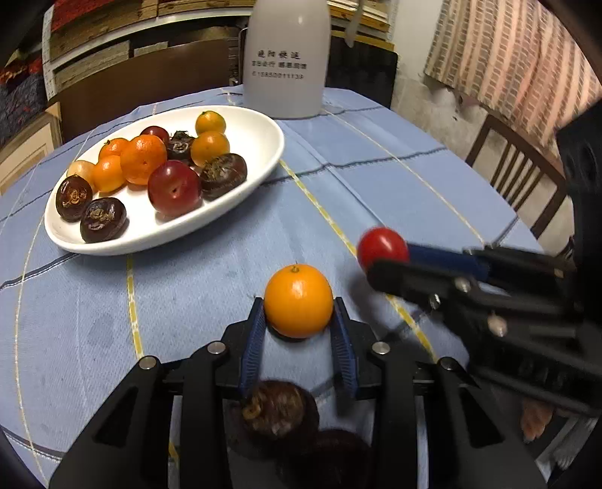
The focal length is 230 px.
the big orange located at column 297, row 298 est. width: 3.3 centimetres
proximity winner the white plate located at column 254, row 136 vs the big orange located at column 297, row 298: the big orange
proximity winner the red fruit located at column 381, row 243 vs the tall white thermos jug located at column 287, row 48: the red fruit
